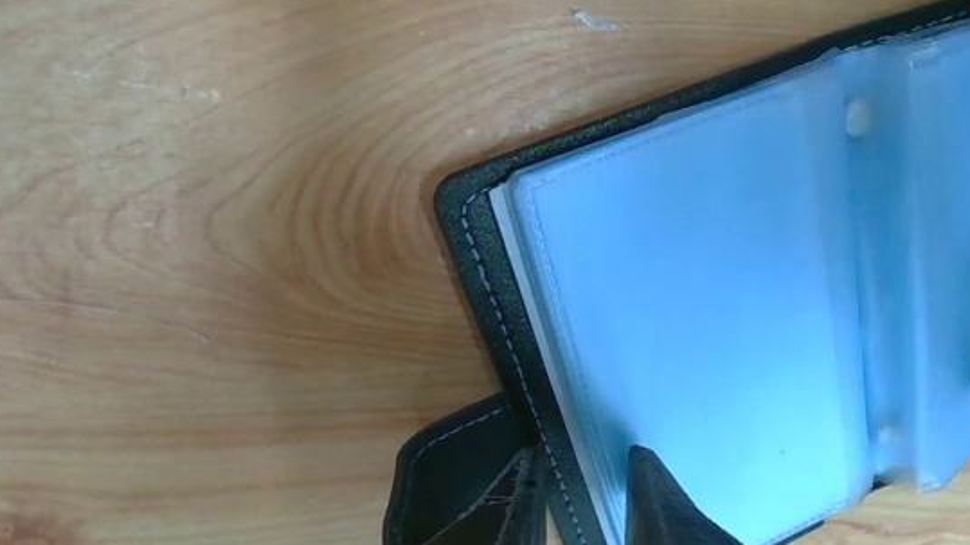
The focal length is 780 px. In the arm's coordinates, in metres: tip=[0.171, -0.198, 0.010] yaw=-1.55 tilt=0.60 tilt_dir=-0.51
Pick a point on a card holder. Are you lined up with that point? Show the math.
Card holder: at (776, 270)
Where the gripper would land if lowered straight down: (584, 460)
Offset right in the picture ≈ 0.036 m
Offset up in the picture ≈ 0.035 m
Picture right, in the arm's axes = (cos(yaw), sin(yaw)) = (cos(-1.55), sin(-1.55)) = (0.021, -1.000)
Picture up, in the arm's axes = (-sin(yaw), cos(yaw)) = (1.000, 0.021)
Move = offset right × picture right + offset up × picture up = 0.036 × (0.021, -1.000) + 0.035 × (1.000, 0.021) = (0.036, -0.035) m
Goal = tip + move = (0.171, -0.198) + (0.036, -0.035) = (0.207, -0.233) m
Distance to move = √(0.036² + (-0.035)²) = 0.050 m
Lined up (within 0.02 m)? 0.050 ≥ 0.02, so no
